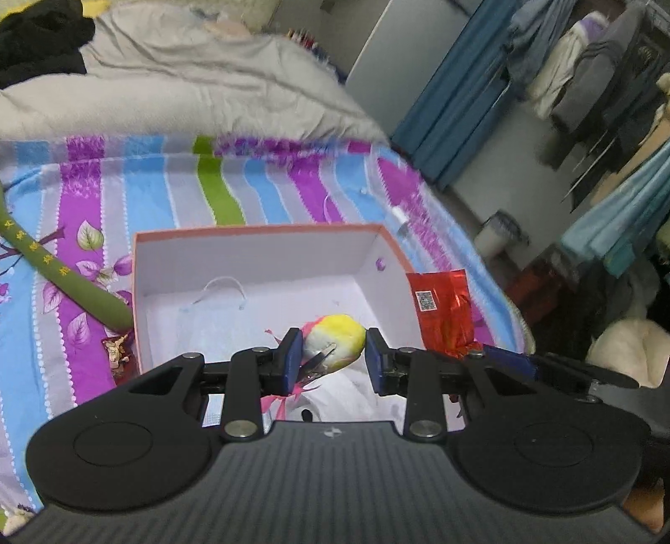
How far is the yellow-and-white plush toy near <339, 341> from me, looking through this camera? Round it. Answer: 14 centimetres
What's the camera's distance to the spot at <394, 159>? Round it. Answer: 82 centimetres
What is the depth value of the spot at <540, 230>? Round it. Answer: 181 centimetres
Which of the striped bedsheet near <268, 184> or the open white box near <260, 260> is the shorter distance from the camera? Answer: the open white box
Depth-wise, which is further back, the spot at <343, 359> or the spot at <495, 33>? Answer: the spot at <495, 33>
